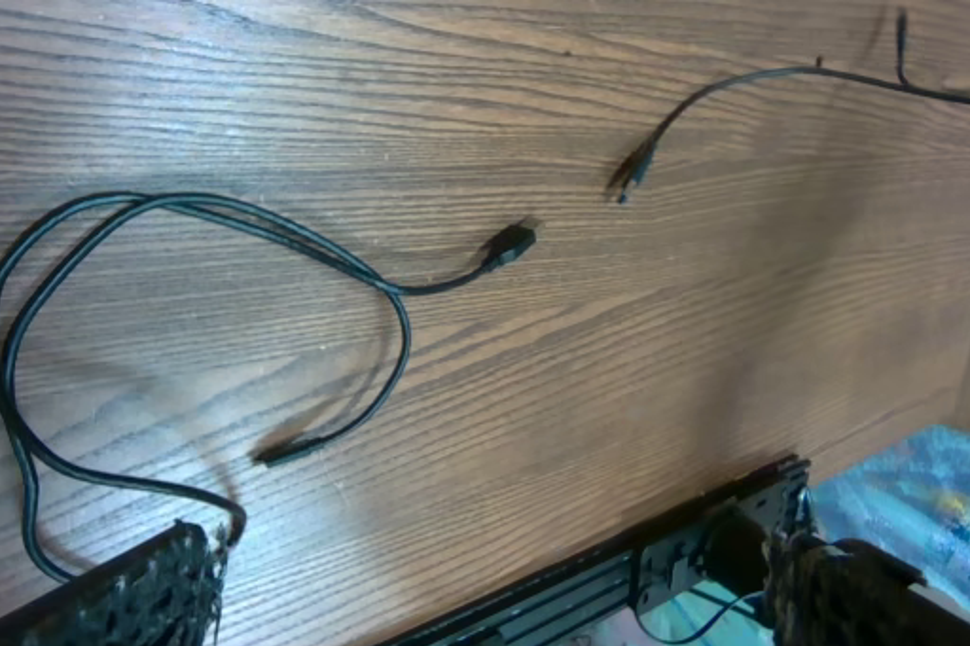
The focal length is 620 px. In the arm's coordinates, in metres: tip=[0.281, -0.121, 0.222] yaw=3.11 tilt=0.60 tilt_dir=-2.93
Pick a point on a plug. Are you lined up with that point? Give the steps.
Plug: pixel (514, 237)
Where the gripper would land if lowered straight down: (215, 280)
Error right in the image ≈ 0.165 m
Error up in the image ≈ 0.006 m
Image right, in the arm's axes = (cos(yaw), sin(yaw)) = (cos(3.11), sin(3.11)) = (-1.000, 0.032)
Image up, in the arm's axes = (-sin(yaw), cos(yaw)) = (-0.032, -1.000)
Move = error right × image right + error up × image up = 0.165 × (-1.000, 0.032) + 0.006 × (-0.032, -1.000) = (-0.165, -0.001) m
Goal = tip + move = (0.281, -0.121) + (-0.165, -0.001) = (0.116, -0.122) m
Distance to move = √((-0.165)² + (-0.001)²) = 0.165 m
Lined up (within 0.02 m)? 0.165 ≥ 0.02, so no
